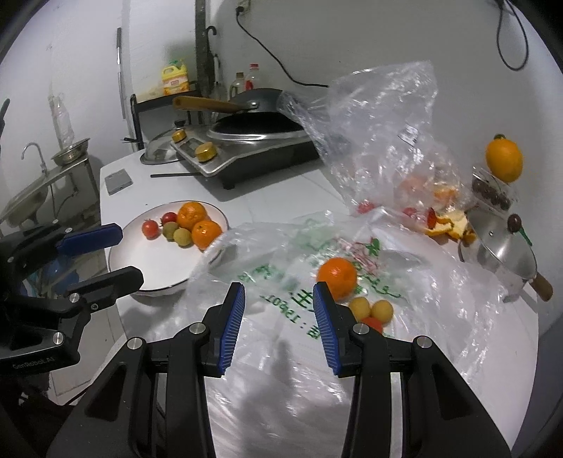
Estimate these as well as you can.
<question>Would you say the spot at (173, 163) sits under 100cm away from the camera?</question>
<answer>Yes.</answer>
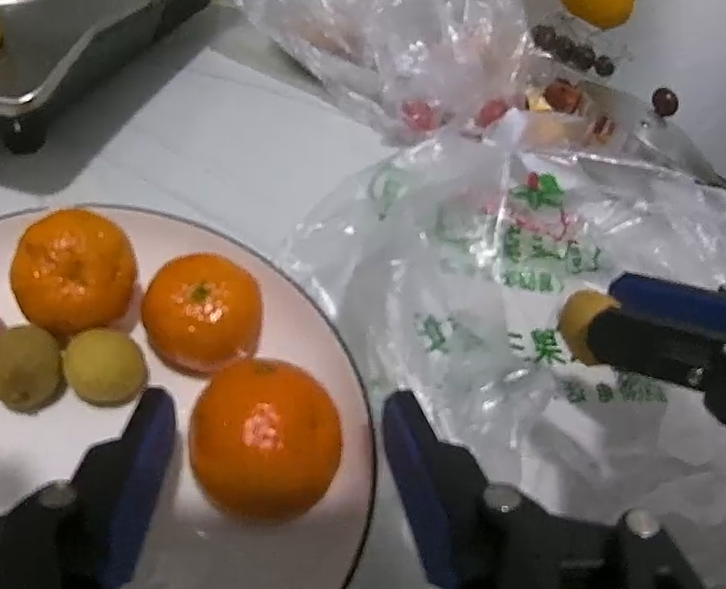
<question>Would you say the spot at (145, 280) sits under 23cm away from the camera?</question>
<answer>Yes.</answer>
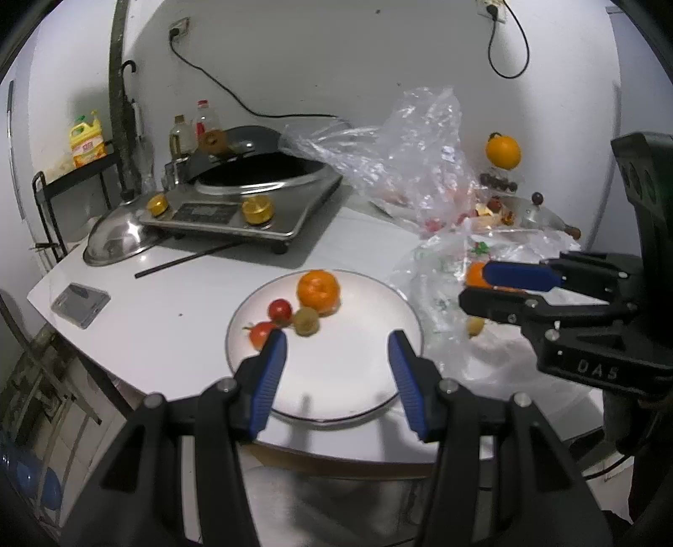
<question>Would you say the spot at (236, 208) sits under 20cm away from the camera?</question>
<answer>No.</answer>
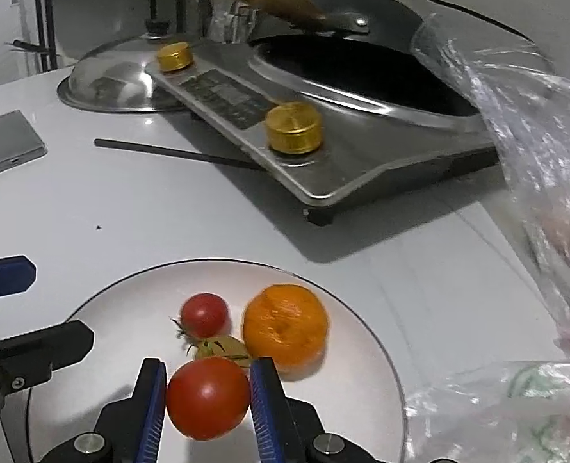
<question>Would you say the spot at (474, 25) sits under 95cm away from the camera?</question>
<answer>Yes.</answer>
